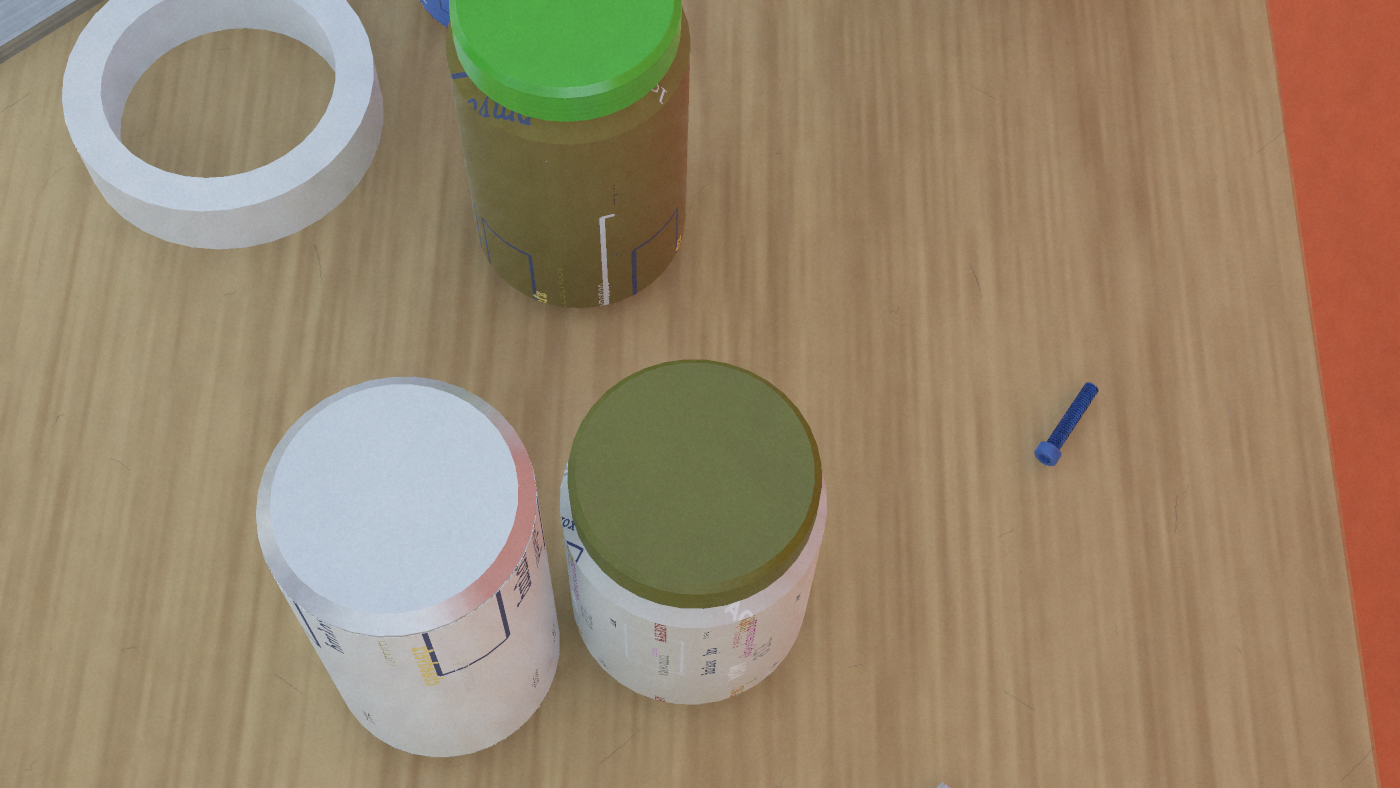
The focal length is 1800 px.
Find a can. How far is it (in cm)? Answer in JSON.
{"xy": [415, 561], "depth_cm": 41.6}
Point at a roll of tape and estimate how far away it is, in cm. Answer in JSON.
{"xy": [238, 197], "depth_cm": 57.0}
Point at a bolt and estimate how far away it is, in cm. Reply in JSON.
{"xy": [1065, 426], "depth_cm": 56.3}
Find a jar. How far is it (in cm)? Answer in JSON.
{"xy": [692, 529], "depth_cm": 44.7}
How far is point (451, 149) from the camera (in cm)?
60.8
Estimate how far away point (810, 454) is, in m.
0.457
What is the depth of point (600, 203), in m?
0.521
